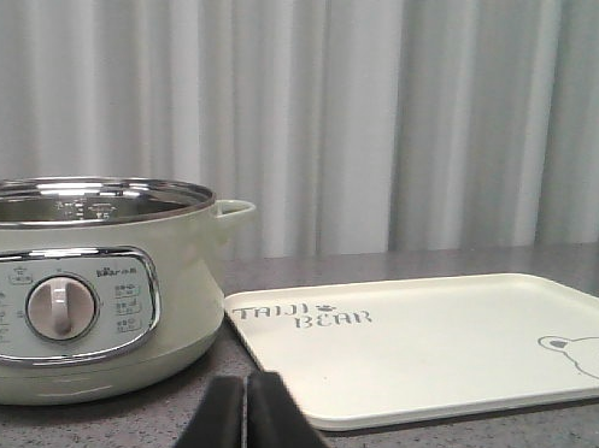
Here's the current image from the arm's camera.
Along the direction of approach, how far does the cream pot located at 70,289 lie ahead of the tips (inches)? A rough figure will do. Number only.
9
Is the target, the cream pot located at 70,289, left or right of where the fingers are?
left
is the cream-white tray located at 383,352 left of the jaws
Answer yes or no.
No.
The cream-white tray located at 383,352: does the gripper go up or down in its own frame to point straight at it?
down
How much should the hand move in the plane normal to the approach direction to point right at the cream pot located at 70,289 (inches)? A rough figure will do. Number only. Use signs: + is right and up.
(-4, -3)
